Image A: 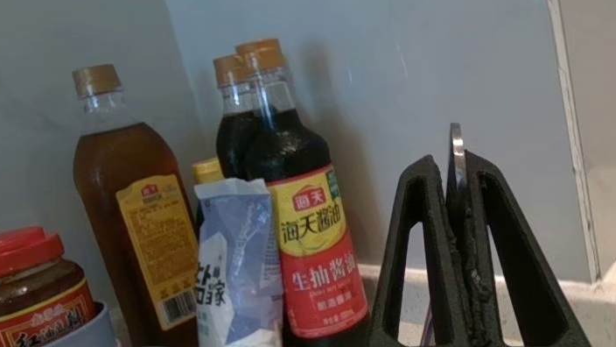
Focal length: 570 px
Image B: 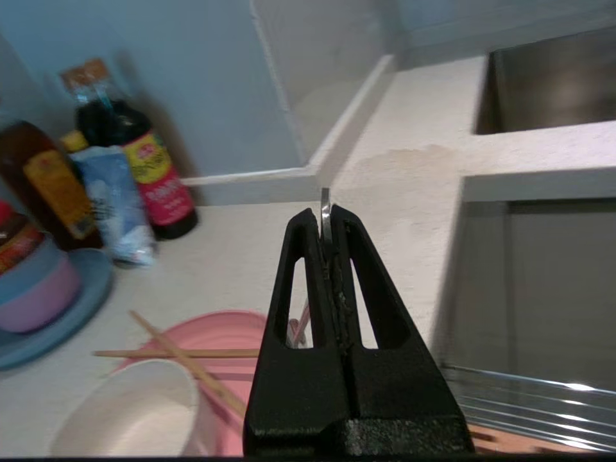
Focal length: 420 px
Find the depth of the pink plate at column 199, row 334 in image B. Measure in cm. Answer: The pink plate at column 199, row 334 in image B sits about 38.7 cm away.
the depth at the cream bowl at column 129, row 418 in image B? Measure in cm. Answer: Looks like 32.2 cm.
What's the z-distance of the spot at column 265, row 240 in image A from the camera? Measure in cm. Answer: Depth: 42.5 cm.
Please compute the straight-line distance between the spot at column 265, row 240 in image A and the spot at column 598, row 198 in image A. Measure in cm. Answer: About 23.8 cm, straight-line.
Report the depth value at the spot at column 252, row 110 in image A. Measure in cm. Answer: It's roughly 45.0 cm from the lens.
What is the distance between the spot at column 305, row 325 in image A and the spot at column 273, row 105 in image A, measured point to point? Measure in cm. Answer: Estimated: 16.9 cm.
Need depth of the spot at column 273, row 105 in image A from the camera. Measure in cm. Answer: Approximately 43.8 cm.
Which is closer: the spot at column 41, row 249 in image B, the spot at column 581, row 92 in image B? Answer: That's the spot at column 41, row 249 in image B.
